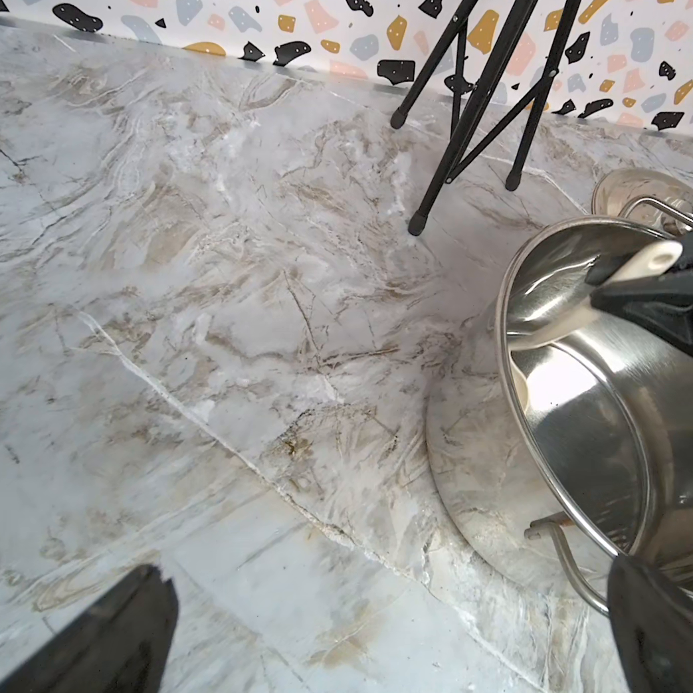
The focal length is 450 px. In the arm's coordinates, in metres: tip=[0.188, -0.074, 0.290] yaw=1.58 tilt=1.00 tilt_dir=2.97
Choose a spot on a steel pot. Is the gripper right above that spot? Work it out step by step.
Steel pot: at (614, 459)
Spot straight below the gripper: (288, 594)
Gap right in the image ≈ 0.313 m
Gap up in the image ≈ 0.111 m
Image right, in the arm's axes = (cos(yaw), sin(yaw)) = (cos(1.58), sin(1.58)) = (-0.009, 1.000)
Image up, in the arm's axes = (-sin(yaw), cos(yaw)) = (-1.000, -0.009)
Move = gap right · image right + gap up · image up = 0.313 · (-0.009, 1.000) + 0.111 · (-1.000, -0.009) = (-0.114, 0.312) m
Target = tip + move = (0.188, -0.074) + (-0.114, 0.312) = (0.074, 0.238) m
Length of the move = √((-0.114)² + 0.312²) = 0.332 m
Lined up (within 0.02 m)? 0.332 ≥ 0.02, so no
